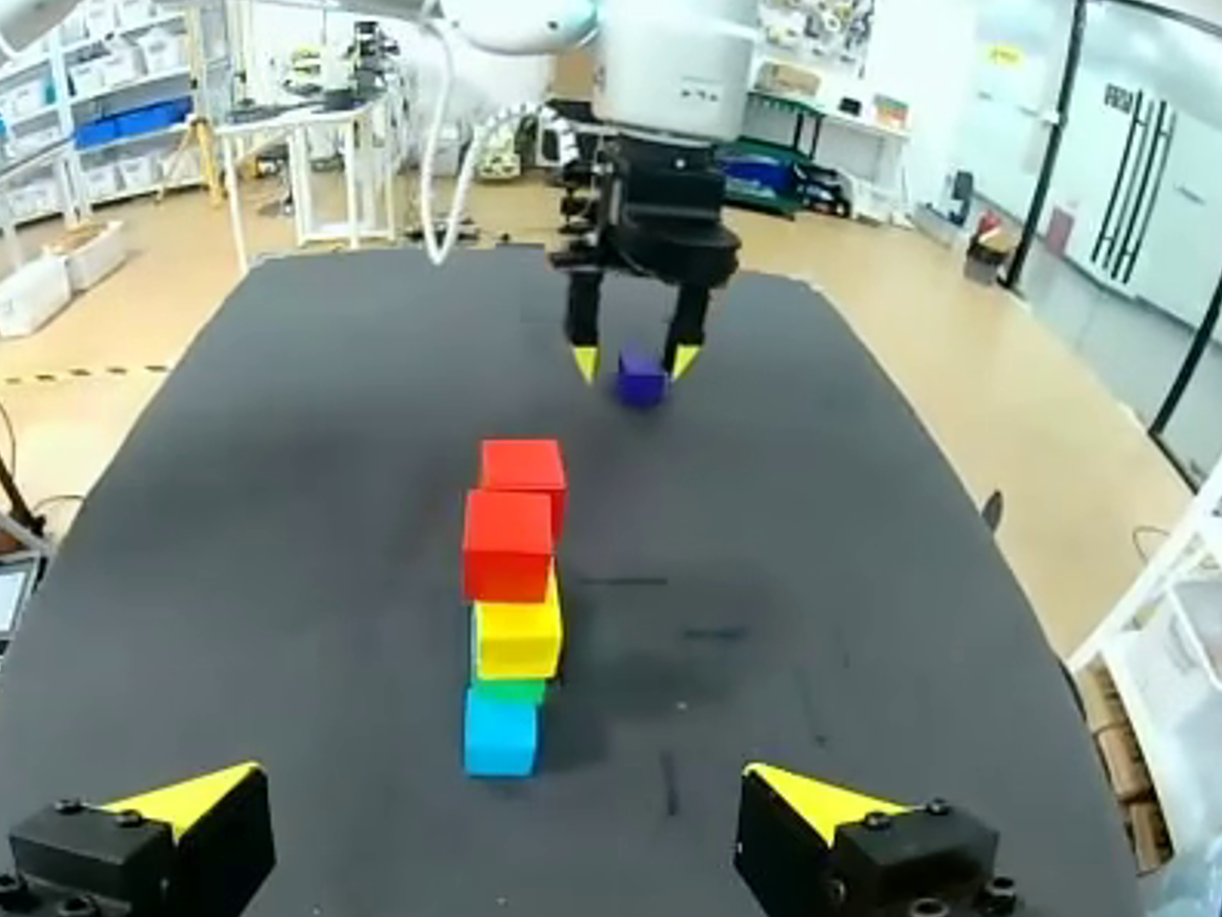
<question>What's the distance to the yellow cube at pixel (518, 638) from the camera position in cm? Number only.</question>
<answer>23.5</answer>
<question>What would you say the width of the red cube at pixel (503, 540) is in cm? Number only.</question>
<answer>3.1</answer>
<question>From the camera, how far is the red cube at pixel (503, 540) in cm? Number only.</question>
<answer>22.5</answer>
